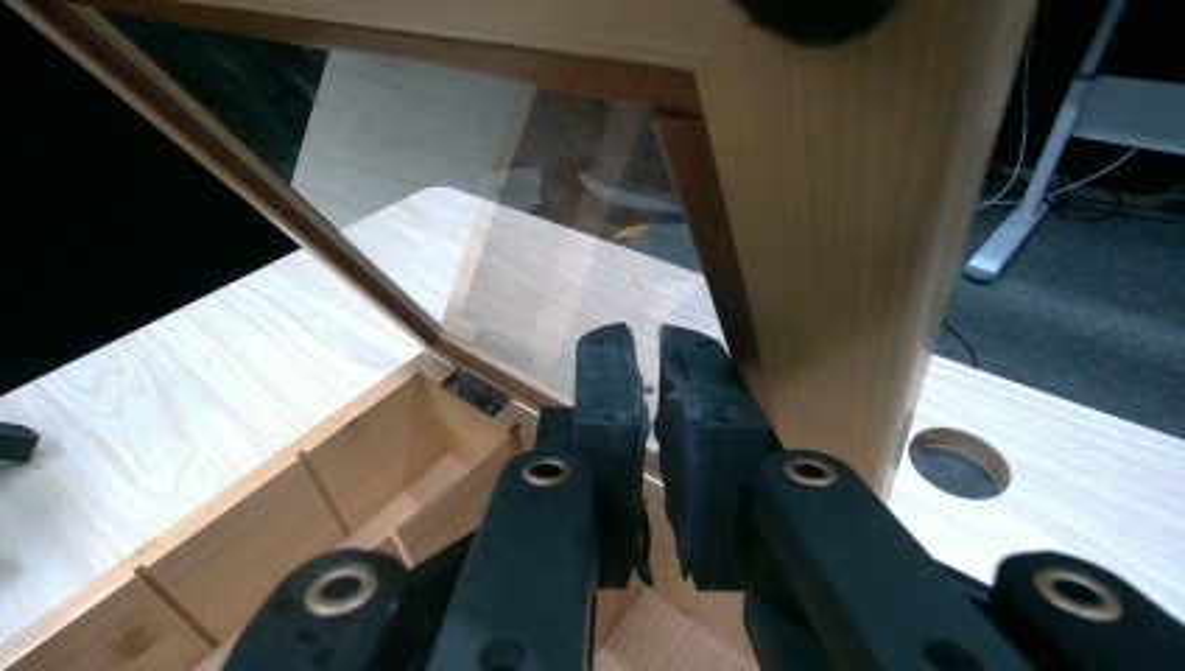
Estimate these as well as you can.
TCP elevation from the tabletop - 8.0 inches.
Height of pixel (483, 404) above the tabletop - 2.9 inches.
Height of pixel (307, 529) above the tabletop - 1.4 inches.
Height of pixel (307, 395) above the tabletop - 0.0 inches.
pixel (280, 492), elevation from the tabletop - 2.6 inches.
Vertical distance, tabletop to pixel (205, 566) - 2.3 inches.
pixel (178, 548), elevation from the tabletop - 3.0 inches.
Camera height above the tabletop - 11.1 inches.
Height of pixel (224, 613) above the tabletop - 1.0 inches.
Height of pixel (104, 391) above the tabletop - 0.0 inches.
